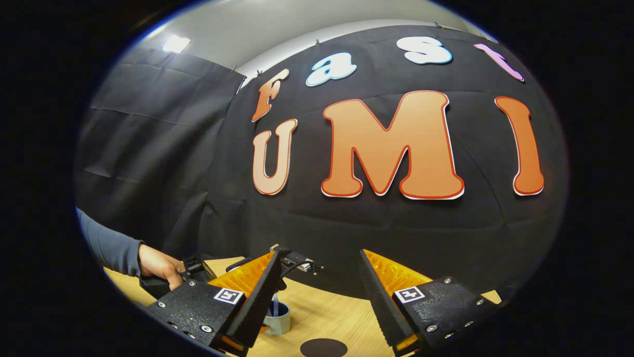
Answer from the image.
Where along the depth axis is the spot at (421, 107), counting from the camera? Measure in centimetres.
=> I'd say 31.8 centimetres.
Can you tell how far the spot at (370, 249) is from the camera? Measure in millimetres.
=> 373 millimetres, roughly.
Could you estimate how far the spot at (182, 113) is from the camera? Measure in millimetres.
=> It's roughly 722 millimetres from the lens.
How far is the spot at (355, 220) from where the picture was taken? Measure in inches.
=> 16.0 inches.
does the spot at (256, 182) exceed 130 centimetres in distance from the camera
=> no
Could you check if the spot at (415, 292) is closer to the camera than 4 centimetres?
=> no
